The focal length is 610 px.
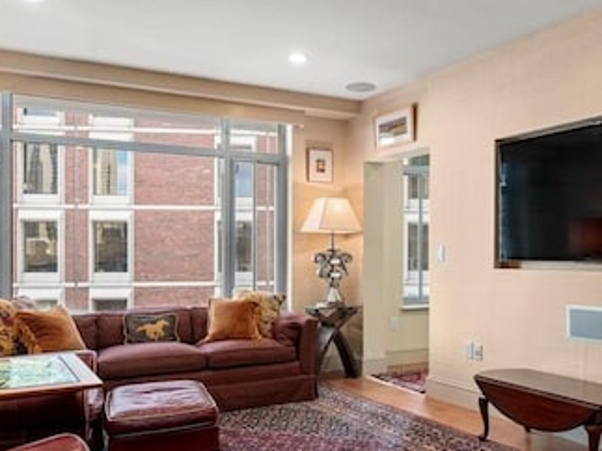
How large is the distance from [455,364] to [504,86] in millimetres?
2037

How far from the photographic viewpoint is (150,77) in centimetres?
512

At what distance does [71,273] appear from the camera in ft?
17.5

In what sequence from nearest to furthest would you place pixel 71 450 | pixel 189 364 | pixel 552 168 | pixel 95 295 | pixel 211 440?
pixel 71 450
pixel 211 440
pixel 552 168
pixel 189 364
pixel 95 295

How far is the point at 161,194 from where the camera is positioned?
5.66m

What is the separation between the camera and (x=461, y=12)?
3616mm

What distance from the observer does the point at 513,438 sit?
3535mm

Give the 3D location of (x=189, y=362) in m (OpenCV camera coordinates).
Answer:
(-0.78, 0.98, 4.44)

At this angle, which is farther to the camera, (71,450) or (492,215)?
(492,215)

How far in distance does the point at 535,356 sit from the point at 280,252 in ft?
9.33

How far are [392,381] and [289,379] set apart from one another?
1119 mm

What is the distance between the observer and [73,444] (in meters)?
2.02

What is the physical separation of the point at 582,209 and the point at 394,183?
2.62 meters

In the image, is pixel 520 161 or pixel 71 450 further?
pixel 520 161

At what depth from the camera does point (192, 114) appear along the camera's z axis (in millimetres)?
5485

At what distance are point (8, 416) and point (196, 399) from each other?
96cm

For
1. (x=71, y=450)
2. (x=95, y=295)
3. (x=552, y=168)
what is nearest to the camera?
(x=71, y=450)

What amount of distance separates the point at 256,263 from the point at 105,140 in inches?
66.1

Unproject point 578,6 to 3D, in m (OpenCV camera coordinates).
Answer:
(1.60, -1.26, 3.43)

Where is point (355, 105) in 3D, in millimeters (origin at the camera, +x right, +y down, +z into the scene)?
(529, -1123, 5838)

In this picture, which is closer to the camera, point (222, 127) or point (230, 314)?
point (230, 314)

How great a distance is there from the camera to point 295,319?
193 inches

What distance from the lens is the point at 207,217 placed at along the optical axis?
5.80 m
